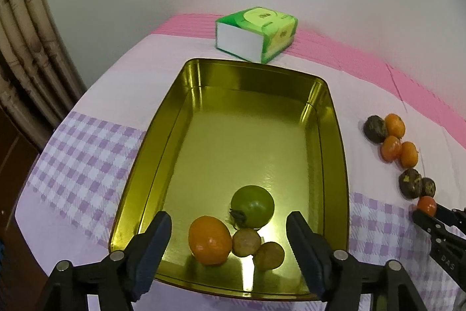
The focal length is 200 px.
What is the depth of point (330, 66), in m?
0.318
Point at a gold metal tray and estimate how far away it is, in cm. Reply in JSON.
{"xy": [231, 125], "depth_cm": 23.3}
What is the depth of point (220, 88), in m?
0.262
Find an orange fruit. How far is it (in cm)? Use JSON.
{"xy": [209, 236], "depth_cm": 14.3}
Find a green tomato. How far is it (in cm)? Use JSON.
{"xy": [251, 204], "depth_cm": 15.6}
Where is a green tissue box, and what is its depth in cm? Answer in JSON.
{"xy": [255, 34], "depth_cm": 25.9}
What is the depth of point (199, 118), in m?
0.237
